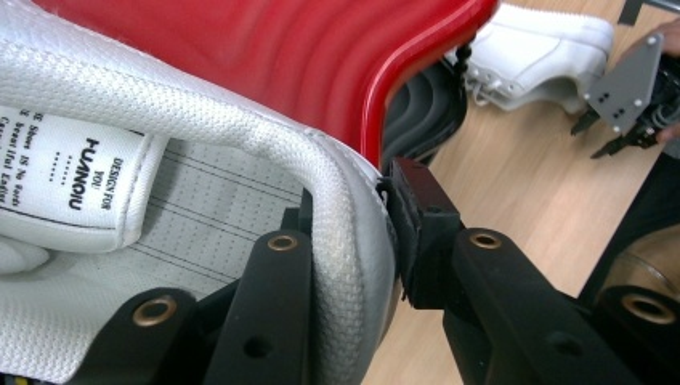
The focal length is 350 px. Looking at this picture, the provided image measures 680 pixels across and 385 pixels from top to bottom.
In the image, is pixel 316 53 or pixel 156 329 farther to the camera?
pixel 316 53

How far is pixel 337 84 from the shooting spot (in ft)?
0.73

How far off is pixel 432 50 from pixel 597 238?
0.39 metres

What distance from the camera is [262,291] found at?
0.06 metres

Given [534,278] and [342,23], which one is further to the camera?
[342,23]

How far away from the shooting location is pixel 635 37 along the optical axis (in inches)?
19.24

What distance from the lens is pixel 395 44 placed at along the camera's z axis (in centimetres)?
21.7

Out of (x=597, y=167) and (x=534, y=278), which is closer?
(x=534, y=278)

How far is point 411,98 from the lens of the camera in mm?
438

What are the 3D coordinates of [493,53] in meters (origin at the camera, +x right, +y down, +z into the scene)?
(0.195, -0.178, 0.441)

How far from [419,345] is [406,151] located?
0.878 ft

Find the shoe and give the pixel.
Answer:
(161, 199)

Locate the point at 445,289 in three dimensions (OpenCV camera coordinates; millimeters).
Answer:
(26, 24, 86)

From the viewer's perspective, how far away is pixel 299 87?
0.23 meters

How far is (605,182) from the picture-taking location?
0.46 m

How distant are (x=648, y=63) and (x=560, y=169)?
18.2cm

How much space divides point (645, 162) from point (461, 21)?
1.354 feet

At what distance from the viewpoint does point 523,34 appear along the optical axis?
43.4 centimetres
